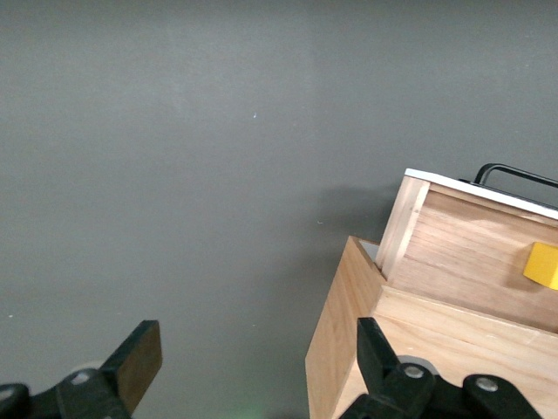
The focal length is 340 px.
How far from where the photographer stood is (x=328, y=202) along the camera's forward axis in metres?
0.57

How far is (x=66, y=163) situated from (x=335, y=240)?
1.536ft

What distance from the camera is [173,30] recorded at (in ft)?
1.67

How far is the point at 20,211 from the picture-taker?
1.892ft

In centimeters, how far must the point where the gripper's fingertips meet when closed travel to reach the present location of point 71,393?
8.4

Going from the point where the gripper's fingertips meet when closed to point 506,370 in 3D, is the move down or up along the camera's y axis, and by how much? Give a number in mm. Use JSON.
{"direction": "down", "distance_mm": 119}

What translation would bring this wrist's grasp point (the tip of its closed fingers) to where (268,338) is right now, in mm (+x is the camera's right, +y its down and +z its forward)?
(-15, 170, 463)

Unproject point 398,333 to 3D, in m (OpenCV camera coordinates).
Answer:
(0.132, 0.136, 0.380)

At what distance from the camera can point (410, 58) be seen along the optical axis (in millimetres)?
515

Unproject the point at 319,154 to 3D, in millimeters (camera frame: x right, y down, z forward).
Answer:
(61, -95, 550)

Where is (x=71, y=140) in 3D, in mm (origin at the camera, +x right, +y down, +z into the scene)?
(-344, -119, 548)

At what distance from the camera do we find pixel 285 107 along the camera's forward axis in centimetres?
53.3

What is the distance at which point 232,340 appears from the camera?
2.066 feet

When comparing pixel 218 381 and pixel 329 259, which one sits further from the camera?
pixel 218 381

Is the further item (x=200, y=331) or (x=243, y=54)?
(x=200, y=331)

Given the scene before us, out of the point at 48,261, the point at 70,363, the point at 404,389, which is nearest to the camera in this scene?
the point at 404,389

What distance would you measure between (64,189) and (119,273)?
17.1 cm

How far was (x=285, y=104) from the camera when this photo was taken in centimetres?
53.2

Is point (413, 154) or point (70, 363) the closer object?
point (413, 154)

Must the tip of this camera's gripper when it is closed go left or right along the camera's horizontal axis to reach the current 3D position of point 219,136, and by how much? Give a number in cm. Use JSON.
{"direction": "left", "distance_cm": 9.0}

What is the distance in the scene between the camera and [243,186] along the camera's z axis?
0.56 metres

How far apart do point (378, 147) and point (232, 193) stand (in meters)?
0.25

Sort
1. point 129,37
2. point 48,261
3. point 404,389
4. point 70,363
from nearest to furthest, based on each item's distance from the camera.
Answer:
point 404,389
point 129,37
point 48,261
point 70,363

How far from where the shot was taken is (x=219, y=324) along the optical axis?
0.62 meters

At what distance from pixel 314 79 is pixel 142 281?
0.45 meters

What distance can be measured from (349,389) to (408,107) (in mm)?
417

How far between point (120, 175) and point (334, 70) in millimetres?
386
